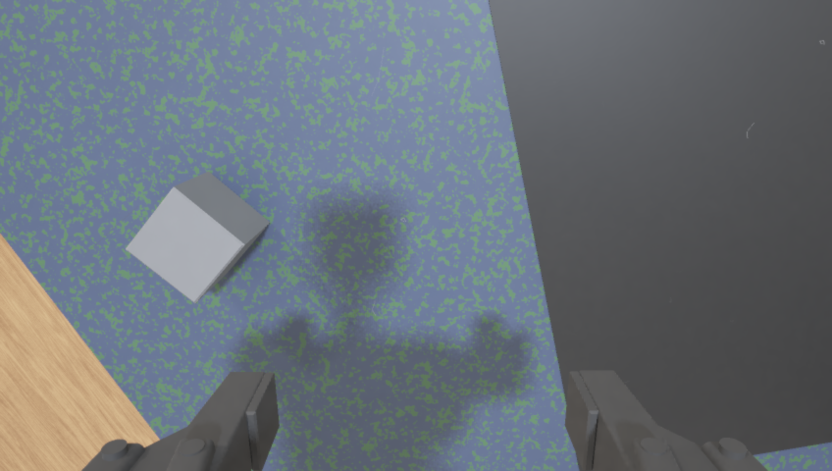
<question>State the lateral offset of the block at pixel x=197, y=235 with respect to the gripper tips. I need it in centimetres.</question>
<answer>Looks like 8.6 cm to the left.</answer>
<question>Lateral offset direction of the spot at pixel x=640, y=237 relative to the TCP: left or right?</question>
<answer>Right, no doubt.</answer>
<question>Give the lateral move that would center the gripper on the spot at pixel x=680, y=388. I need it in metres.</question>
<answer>About 0.123 m to the right, I think.</answer>
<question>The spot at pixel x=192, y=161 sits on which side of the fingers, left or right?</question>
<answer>Left.</answer>
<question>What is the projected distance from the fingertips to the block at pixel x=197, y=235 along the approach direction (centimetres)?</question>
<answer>I'd say 8.1 cm.</answer>
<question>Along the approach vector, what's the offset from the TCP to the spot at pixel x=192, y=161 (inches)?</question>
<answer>Around 4.6 in forward.</answer>
